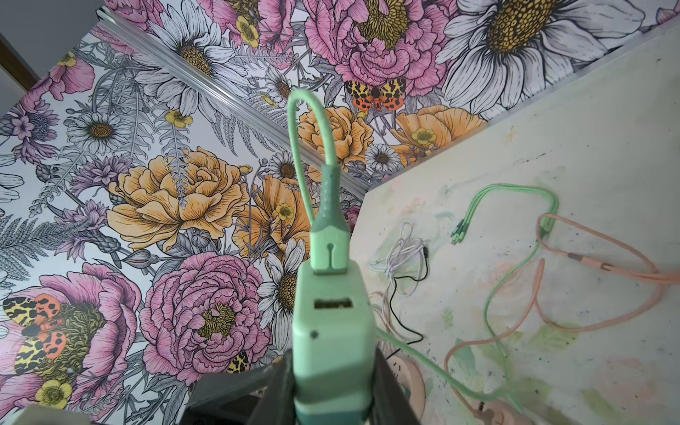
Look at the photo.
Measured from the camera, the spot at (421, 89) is fifty-five centimetres away.
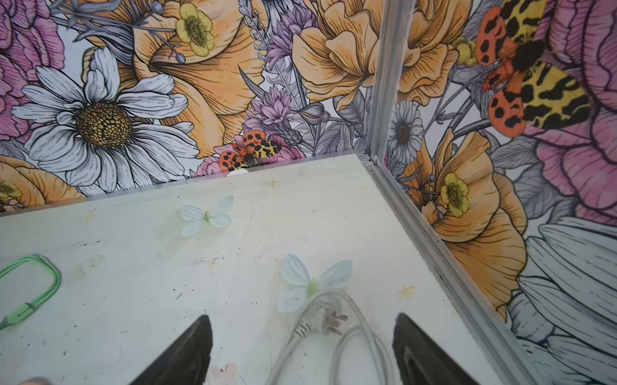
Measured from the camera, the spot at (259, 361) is twenty-four centimetres away.
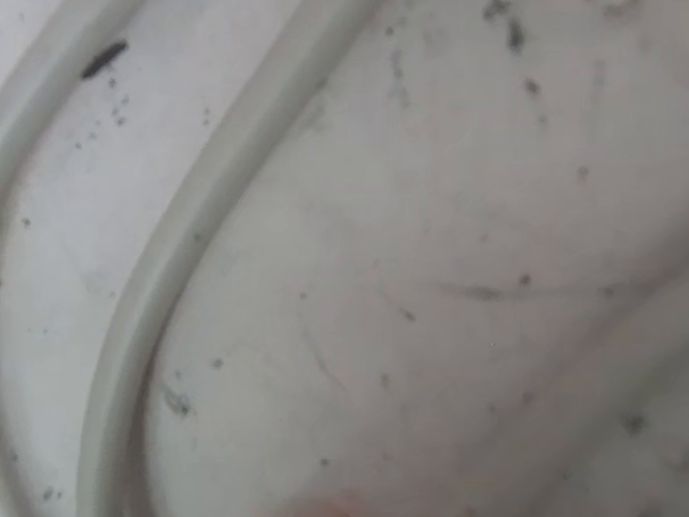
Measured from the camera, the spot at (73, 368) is ten centimetres away.
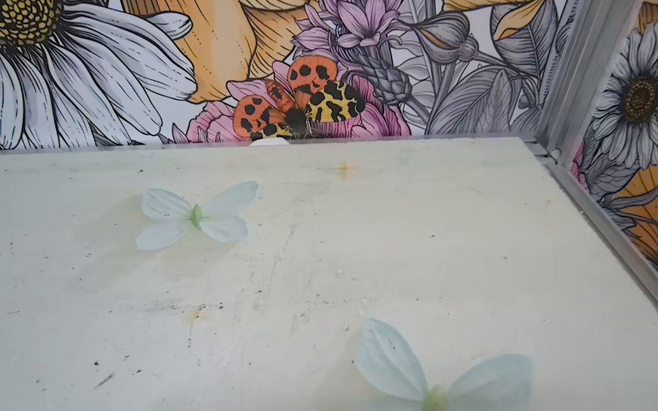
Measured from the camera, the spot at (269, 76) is forty-two centimetres away.
